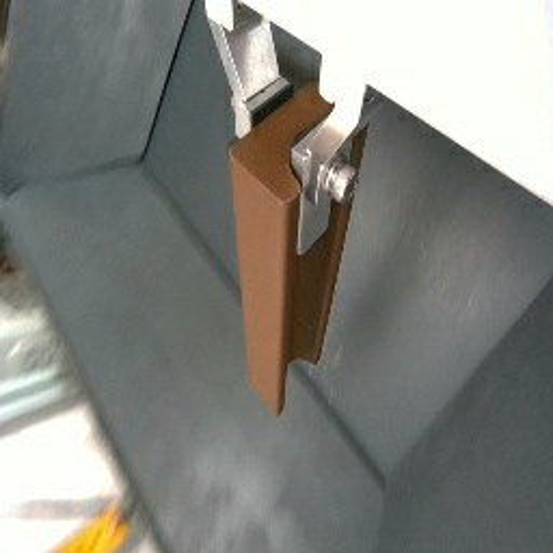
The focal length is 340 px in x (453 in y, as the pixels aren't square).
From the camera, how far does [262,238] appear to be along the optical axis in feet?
0.424

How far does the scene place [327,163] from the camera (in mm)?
108

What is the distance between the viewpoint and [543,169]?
6.1 cm

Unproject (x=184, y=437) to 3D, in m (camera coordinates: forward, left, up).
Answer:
(0.389, 0.099, -0.140)

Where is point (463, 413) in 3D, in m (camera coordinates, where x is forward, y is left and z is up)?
(0.306, -0.177, -0.094)

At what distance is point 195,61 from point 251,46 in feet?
1.345

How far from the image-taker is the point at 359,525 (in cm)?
34.9

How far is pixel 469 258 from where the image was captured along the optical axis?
0.313 meters

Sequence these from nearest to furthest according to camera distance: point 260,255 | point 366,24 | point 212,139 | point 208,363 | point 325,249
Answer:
point 366,24
point 260,255
point 325,249
point 208,363
point 212,139

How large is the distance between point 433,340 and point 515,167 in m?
0.301

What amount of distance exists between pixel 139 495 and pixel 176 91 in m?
0.416

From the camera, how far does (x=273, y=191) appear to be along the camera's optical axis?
111mm

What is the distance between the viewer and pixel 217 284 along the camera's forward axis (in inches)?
18.22

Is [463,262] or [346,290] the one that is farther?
[346,290]

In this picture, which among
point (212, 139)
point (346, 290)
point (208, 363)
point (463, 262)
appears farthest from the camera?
point (212, 139)

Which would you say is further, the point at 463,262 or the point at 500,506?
the point at 463,262

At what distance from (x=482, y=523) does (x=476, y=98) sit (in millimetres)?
290

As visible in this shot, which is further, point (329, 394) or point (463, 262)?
point (329, 394)

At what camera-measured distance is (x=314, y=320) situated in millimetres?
202

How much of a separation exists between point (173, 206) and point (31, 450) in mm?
309

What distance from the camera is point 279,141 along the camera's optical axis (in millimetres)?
121

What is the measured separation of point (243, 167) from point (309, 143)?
24mm

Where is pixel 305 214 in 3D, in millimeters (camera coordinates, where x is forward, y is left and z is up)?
(118, -12, 16)
